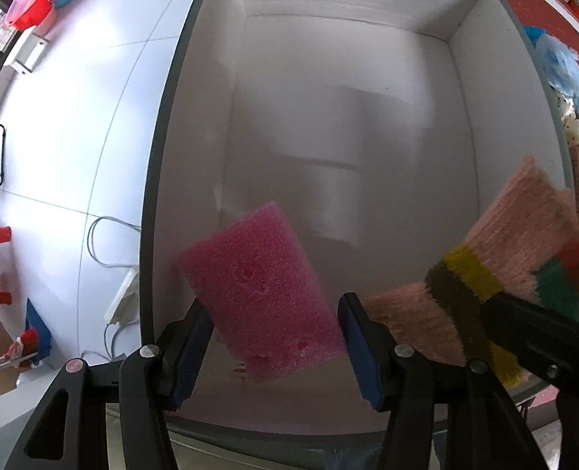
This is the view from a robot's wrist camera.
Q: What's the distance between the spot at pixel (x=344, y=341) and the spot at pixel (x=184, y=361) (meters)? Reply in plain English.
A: In the real scene, the spot at pixel (x=344, y=341) and the spot at pixel (x=184, y=361) are separated by 0.06 meters, point to point.
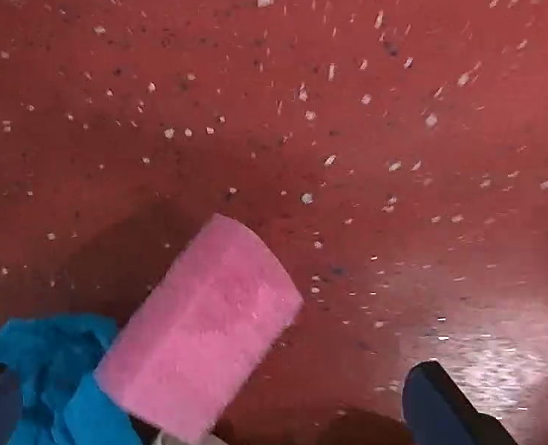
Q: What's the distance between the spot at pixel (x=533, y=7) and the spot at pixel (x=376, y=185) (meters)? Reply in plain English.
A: In the real scene, the spot at pixel (x=533, y=7) and the spot at pixel (x=376, y=185) are separated by 0.13 meters, point to point.
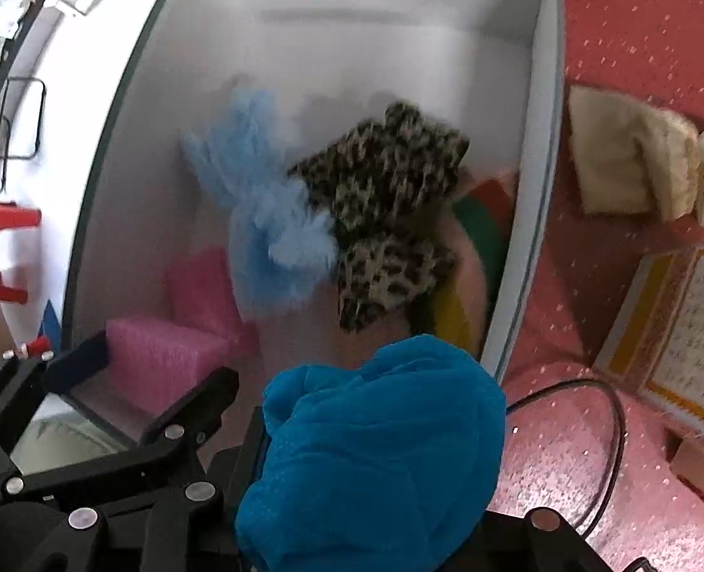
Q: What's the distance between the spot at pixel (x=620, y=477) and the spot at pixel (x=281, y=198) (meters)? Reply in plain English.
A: In the real scene, the spot at pixel (x=620, y=477) and the spot at pixel (x=281, y=198) are separated by 0.25 meters, point to point.
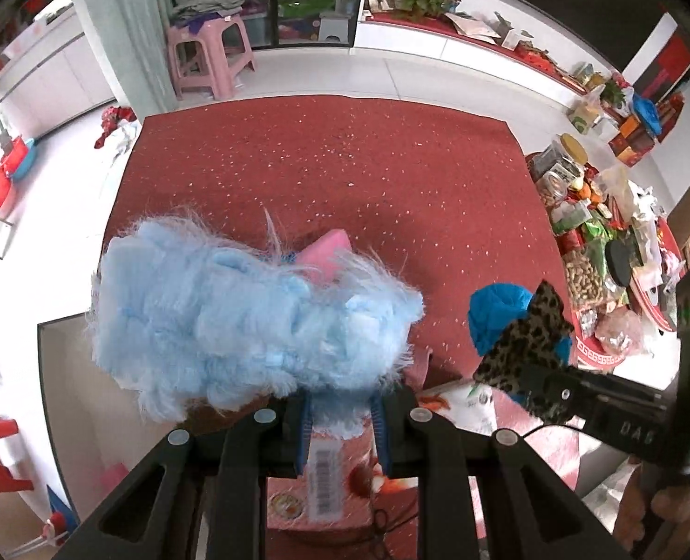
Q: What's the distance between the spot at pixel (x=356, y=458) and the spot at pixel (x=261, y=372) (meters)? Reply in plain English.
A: In the real scene, the spot at pixel (x=356, y=458) and the spot at pixel (x=261, y=372) are separated by 0.11 meters, point to point.
